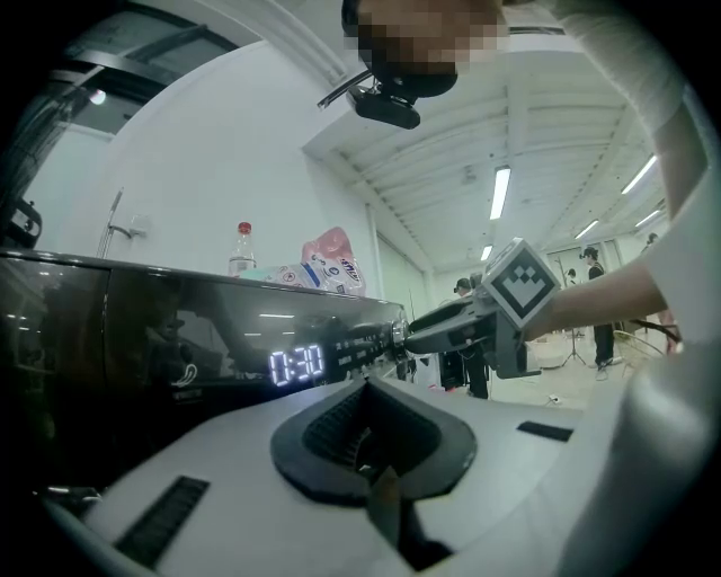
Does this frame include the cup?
no

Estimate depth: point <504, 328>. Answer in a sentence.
From the look of it, point <504, 328> is 14.0 cm from the camera.

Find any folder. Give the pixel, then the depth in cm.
I can't see the folder here.

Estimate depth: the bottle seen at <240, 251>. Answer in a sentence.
The range from the camera to the bottle seen at <240, 251> is 32.1 cm.

